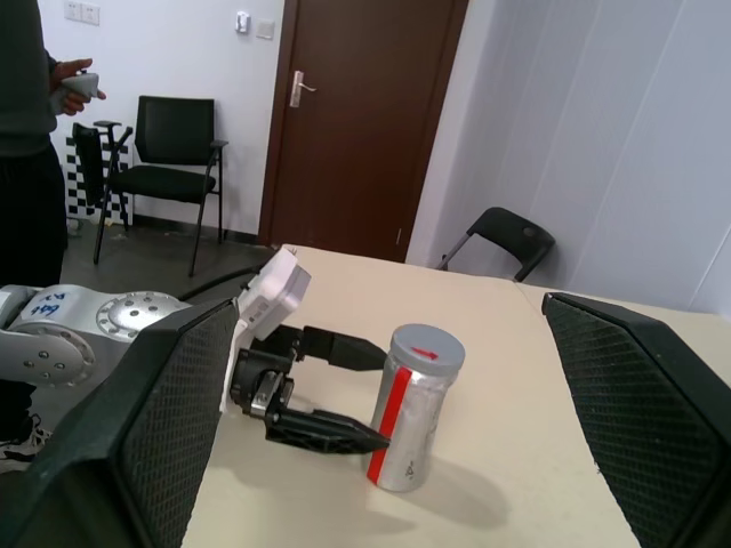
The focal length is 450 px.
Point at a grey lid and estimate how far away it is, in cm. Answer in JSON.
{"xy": [425, 348], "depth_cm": 30.2}
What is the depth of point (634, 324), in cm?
7.5
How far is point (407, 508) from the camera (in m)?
0.32
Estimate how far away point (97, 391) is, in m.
0.06
